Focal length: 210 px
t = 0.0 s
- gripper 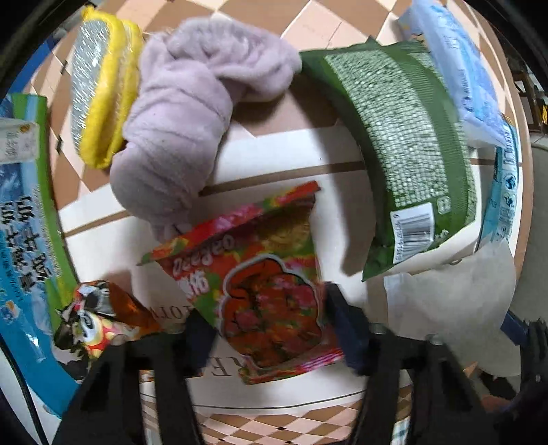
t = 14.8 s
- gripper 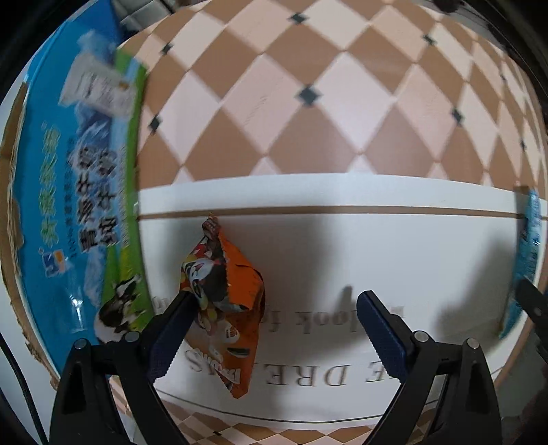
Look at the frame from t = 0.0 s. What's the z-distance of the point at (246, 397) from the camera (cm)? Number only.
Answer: 12.2
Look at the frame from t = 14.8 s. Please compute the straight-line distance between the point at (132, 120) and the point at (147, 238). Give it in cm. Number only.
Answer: 10.5
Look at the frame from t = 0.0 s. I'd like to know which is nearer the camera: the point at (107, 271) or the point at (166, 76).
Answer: point at (166, 76)
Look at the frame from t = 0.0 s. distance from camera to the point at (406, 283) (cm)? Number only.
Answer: 9.7
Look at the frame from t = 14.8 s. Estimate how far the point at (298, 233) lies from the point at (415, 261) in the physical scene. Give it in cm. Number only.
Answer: 9.2
